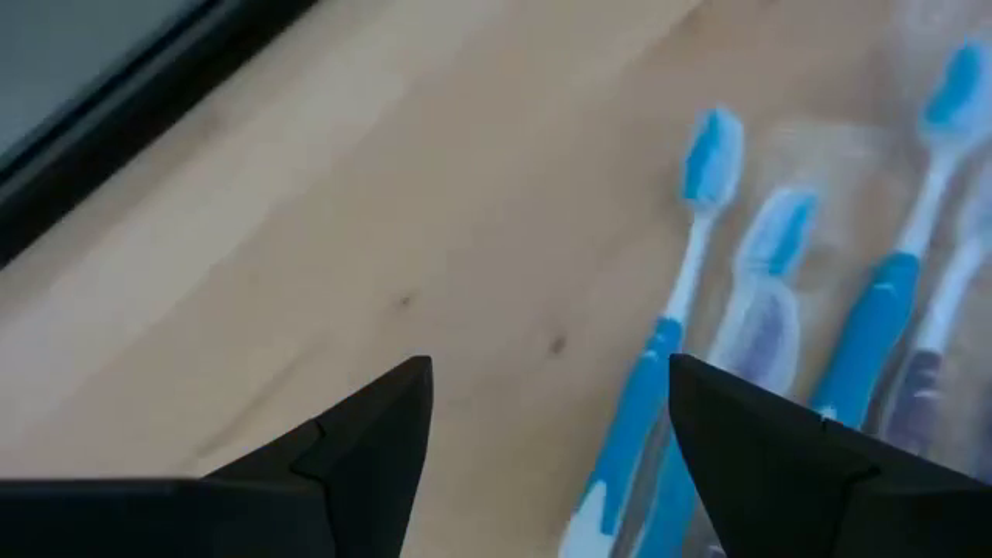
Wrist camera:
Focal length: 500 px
If the robot was trying to centre the blue-and-white toothbrush at pixel [755, 343], did its aim overshoot to the right?
Options: yes | no
=> no
Passing an item from the spot of the white toothbrush at pixel [907, 425] to the spot of the blue-and-white toothbrush at pixel [755, 343], which image direction does it move: left or right?
Options: right | left
=> left
